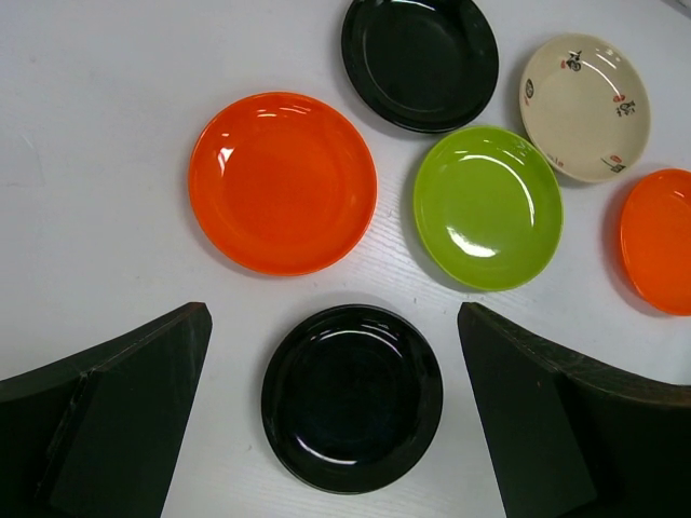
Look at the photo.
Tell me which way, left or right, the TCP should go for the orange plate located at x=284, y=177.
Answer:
Left.
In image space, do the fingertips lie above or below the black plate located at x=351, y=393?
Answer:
The fingertips appear above the black plate located at x=351, y=393 in the shot.
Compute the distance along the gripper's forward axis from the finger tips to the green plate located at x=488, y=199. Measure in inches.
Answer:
The green plate located at x=488, y=199 is 8.4 inches ahead.
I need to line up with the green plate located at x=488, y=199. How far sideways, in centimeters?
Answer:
Probably 13.7 centimeters to the right.
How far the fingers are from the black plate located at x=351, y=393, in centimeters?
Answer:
Estimated at 21.5 centimeters.
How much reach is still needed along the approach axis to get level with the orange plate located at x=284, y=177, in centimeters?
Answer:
Around 19.5 centimeters forward.
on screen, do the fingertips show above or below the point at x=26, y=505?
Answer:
In the image, the fingertips are above the point at x=26, y=505.
